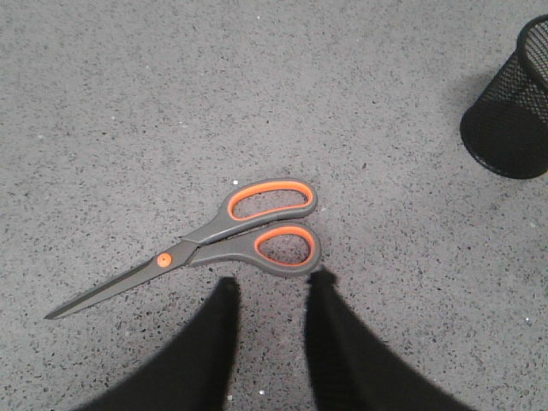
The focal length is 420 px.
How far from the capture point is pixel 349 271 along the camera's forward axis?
0.308 meters

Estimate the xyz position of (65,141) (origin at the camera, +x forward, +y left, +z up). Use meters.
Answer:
(0.337, 0.166, 0.037)

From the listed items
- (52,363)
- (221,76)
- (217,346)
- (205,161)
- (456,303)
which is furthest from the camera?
(221,76)

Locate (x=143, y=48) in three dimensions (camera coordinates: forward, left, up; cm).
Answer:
(38.8, 12.0, 12.8)

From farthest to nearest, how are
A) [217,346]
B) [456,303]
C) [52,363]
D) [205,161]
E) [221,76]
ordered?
1. [221,76]
2. [205,161]
3. [456,303]
4. [52,363]
5. [217,346]

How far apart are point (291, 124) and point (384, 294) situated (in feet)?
0.516

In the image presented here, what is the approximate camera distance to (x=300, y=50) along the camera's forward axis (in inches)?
15.90

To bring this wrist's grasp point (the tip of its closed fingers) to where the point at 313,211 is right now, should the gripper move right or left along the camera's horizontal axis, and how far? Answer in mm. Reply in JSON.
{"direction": "right", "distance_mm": 31}

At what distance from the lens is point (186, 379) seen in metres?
0.079

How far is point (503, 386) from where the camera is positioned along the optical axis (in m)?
0.281

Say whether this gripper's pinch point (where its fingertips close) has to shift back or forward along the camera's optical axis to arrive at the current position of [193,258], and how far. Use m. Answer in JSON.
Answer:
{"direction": "forward", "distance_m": 0.184}

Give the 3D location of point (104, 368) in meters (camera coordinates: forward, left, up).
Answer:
(0.266, 0.106, -0.112)

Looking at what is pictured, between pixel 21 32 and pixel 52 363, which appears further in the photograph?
pixel 21 32

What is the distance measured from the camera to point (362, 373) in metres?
0.082

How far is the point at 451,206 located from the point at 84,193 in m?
0.285

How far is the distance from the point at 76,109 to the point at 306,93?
195mm

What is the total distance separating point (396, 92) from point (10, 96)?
0.332 m

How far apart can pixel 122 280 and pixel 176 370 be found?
0.232 m

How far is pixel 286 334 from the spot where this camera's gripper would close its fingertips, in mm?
181

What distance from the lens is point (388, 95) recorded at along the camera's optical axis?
0.387m

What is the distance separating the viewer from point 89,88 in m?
0.363

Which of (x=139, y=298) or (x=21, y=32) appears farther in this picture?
(x=21, y=32)

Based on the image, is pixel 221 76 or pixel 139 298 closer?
pixel 139 298

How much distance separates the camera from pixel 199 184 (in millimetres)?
331

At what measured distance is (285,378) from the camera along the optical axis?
0.272m

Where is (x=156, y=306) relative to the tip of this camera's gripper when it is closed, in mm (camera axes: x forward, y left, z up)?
(170, 80, -47)

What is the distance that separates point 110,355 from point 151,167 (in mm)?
138
